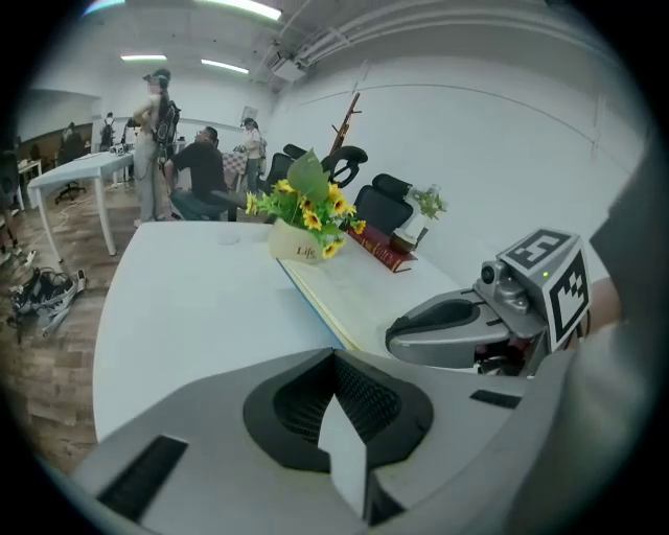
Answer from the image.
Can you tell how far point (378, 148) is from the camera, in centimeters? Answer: Point (378, 148) sits about 125 cm away.
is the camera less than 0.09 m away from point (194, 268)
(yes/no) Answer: No.
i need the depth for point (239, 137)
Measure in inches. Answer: Point (239, 137) sits about 123 in away.
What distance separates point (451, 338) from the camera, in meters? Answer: I'd estimate 0.10 m.
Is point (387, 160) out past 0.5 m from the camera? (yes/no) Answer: Yes.
